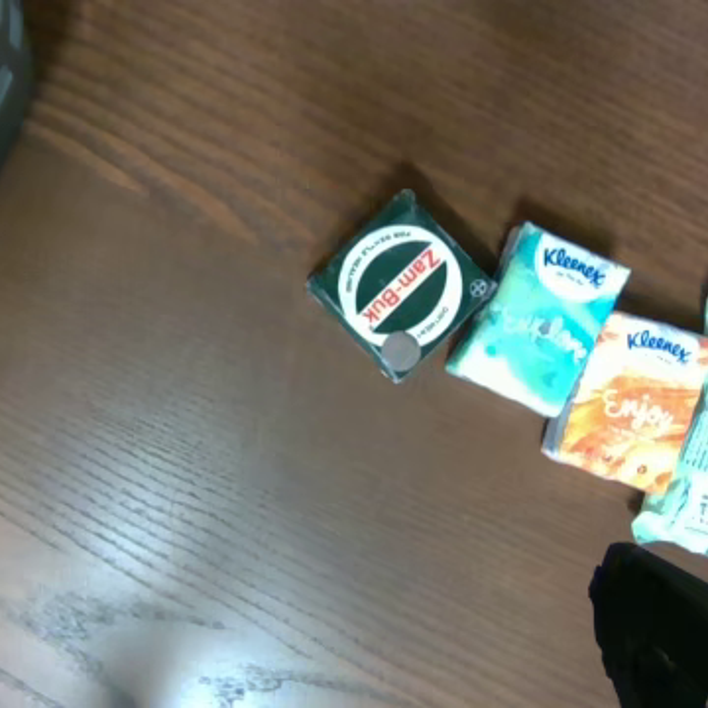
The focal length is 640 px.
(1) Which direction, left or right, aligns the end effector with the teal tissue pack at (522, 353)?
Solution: That's right.
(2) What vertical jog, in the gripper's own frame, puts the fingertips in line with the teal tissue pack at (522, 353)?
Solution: It's 0.050 m down in the gripper's frame.
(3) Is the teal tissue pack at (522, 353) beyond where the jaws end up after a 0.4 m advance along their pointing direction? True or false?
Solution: False
